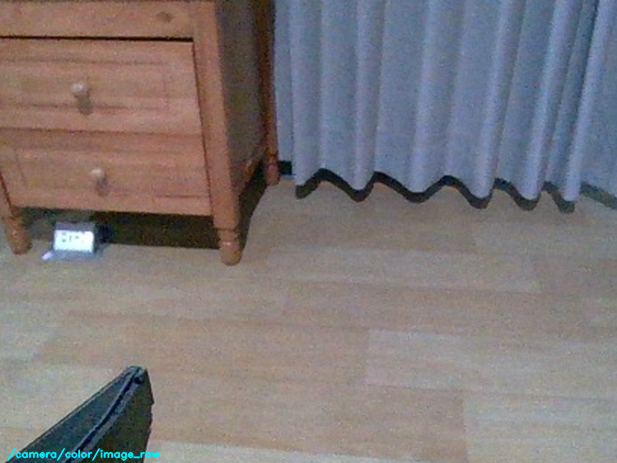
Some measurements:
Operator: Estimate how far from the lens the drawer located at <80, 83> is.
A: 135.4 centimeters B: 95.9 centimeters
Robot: B: 95.9 centimeters
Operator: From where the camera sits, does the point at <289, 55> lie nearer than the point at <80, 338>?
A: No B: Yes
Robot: A: No
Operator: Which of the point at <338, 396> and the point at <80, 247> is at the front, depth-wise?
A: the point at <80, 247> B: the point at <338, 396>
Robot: B: the point at <338, 396>
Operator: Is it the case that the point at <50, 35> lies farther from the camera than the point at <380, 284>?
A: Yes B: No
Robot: B: No
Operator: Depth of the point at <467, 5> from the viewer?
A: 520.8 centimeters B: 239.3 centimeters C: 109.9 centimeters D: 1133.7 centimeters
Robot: C: 109.9 centimeters
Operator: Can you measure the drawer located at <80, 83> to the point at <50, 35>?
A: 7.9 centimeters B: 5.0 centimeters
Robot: A: 7.9 centimeters
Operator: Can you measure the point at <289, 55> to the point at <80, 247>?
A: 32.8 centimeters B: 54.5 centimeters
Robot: B: 54.5 centimeters
